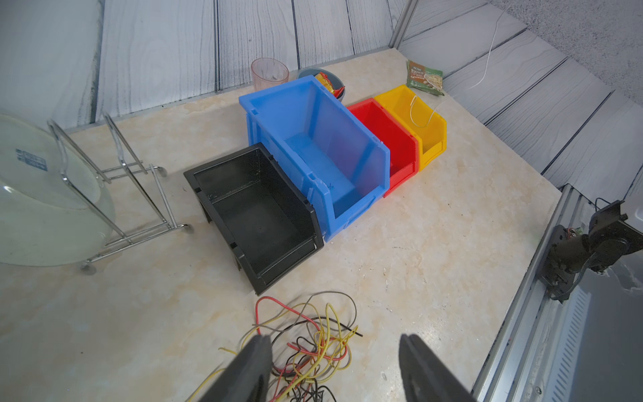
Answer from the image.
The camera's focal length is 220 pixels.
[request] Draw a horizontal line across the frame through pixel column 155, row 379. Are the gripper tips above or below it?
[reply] above
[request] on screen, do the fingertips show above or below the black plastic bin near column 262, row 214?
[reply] below
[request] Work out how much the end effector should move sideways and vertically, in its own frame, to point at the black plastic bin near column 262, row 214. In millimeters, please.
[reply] 112 to the left / 84 down
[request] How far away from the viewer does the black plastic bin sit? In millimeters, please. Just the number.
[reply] 376
